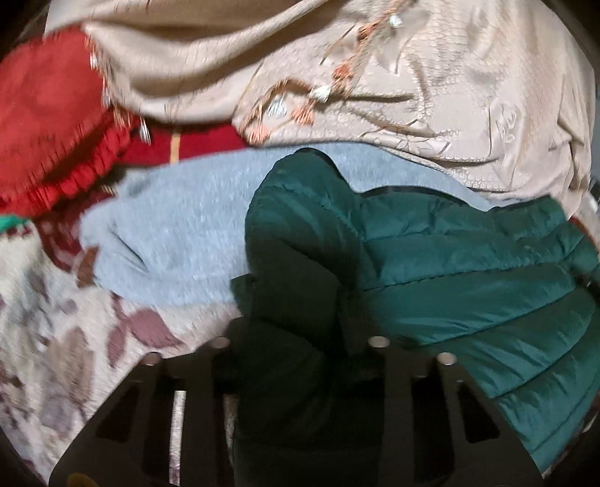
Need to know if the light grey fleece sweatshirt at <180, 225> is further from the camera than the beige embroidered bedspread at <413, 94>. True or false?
False.
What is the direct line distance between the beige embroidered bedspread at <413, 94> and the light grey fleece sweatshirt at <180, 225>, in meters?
Around 0.323 meters, point to point.
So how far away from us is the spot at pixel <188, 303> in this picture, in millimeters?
About 153 millimeters from the camera.
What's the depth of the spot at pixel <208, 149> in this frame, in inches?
10.0 inches, roughly.
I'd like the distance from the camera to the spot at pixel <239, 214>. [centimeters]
It's about 20.7 centimeters away.
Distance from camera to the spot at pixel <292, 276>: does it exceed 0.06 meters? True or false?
True.
